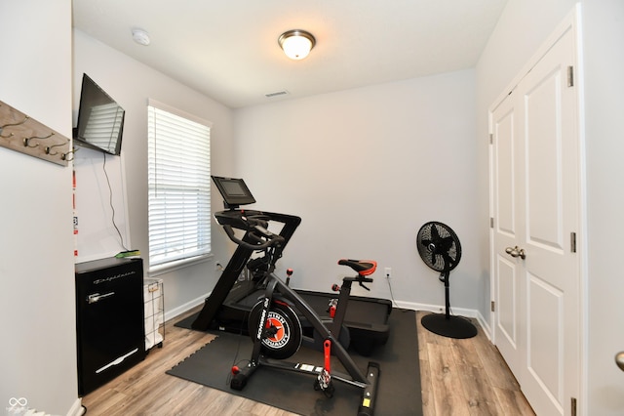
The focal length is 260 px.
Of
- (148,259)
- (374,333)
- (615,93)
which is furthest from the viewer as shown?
(148,259)

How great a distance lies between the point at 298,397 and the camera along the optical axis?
5.70ft

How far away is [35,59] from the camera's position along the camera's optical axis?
4.17 ft

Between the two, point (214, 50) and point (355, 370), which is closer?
point (355, 370)

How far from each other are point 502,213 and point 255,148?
126 inches

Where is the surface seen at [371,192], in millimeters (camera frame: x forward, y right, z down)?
(3365, 778, -196)

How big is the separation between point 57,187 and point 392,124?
10.5 feet

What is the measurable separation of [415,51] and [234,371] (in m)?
3.25

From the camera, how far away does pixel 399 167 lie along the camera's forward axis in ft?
10.7

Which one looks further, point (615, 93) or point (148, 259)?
point (148, 259)

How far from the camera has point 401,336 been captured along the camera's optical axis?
2533mm

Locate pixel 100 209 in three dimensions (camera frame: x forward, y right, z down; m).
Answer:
(2.33, -1.90, 0.01)

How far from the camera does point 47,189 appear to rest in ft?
4.50

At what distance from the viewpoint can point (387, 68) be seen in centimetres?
293

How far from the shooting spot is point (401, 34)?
232 centimetres

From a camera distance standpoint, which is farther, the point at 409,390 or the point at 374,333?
the point at 374,333

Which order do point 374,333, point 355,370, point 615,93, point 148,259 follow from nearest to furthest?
point 615,93, point 355,370, point 374,333, point 148,259

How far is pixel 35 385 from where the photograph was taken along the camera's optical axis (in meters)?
1.24

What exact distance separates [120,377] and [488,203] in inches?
136

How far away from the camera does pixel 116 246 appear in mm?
2447

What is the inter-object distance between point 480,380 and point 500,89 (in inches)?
90.0

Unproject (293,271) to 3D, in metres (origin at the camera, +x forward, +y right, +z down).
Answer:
(3.72, -0.26, 0.92)

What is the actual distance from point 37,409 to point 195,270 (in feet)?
7.06
